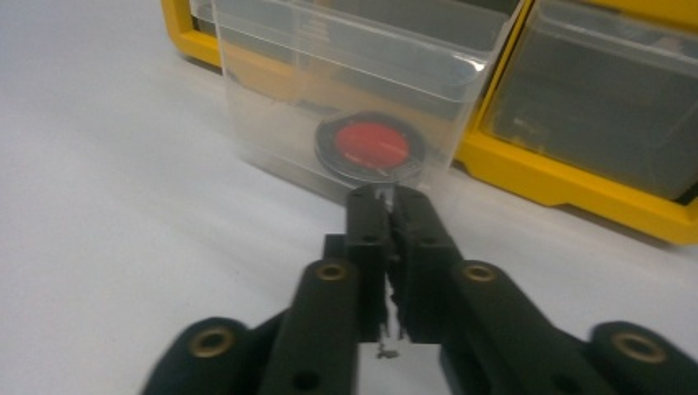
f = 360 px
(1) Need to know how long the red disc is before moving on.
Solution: About 33 mm.
